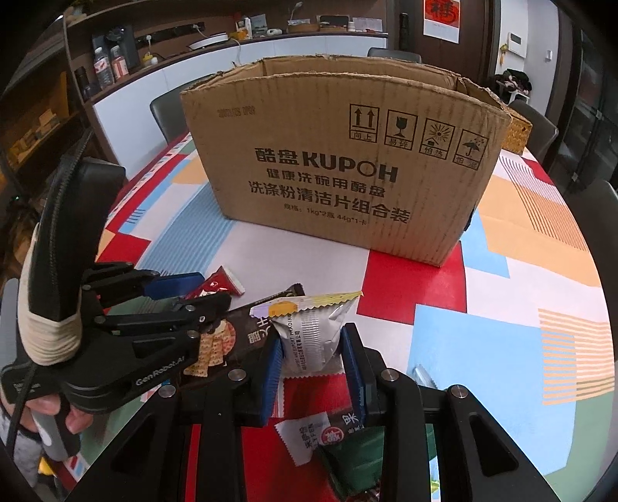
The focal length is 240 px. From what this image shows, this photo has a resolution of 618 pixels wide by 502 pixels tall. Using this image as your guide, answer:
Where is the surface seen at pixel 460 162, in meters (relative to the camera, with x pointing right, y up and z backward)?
(0.087, 0.061, -0.111)

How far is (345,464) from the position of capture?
10.3 cm

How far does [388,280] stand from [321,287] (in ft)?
0.188

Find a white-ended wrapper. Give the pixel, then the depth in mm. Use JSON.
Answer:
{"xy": [305, 436], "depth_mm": 120}

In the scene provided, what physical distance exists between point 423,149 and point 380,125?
0.028 meters

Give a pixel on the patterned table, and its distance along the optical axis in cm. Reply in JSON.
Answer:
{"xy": [502, 309], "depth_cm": 16.8}

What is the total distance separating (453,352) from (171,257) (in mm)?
286

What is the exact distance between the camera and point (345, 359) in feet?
0.320

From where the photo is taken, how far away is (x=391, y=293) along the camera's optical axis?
18.9 cm

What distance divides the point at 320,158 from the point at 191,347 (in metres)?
0.141

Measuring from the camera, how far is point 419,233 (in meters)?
0.172

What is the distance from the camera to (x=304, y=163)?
15.7 cm

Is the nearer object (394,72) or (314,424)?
(314,424)

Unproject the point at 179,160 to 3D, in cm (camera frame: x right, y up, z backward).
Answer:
(-25.1, 20.1, -36.7)

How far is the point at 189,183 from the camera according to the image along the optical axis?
312mm

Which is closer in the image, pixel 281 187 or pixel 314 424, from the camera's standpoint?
pixel 314 424

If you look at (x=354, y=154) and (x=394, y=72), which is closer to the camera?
(x=354, y=154)

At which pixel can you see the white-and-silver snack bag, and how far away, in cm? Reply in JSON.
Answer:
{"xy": [311, 334], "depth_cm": 10.3}

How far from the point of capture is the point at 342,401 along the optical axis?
144 mm

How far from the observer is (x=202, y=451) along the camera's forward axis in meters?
0.040
